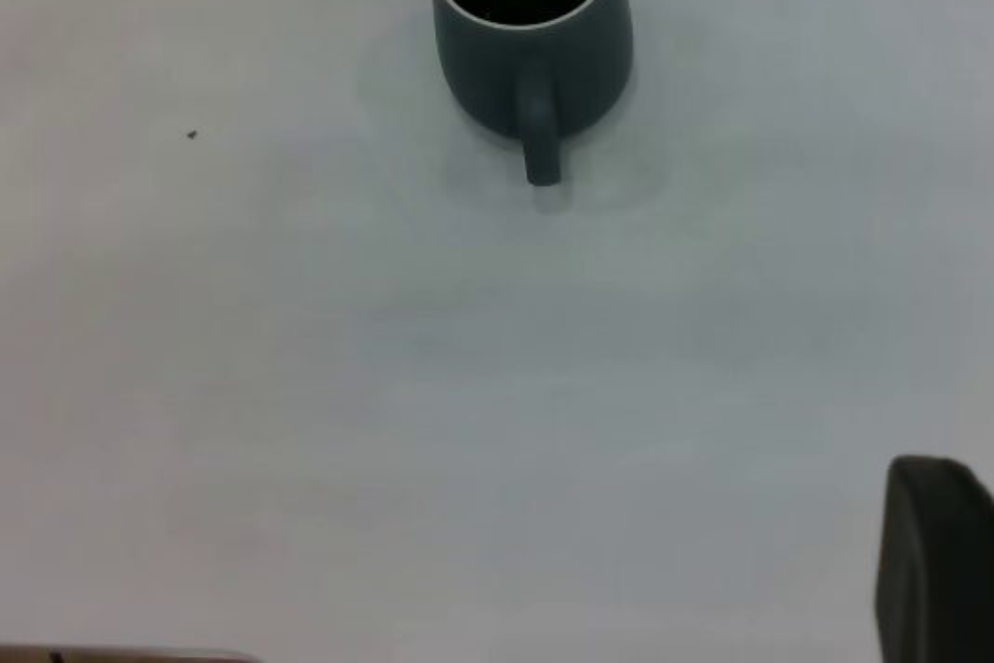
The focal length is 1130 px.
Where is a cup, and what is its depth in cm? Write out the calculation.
Pixel: (540, 69)
Edges: (440, 53), (630, 26)
Apparent span = sqrt((630 - 440)**2 + (53 - 26)**2) = 192 px
Actual span ~ 8.9 cm
Distance from the camera = focal length * actual span / apparent span = 1130 * 8.9 / 192 = 52.4 cm
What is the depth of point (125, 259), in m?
0.526
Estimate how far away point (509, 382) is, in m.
0.492
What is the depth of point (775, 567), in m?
0.452
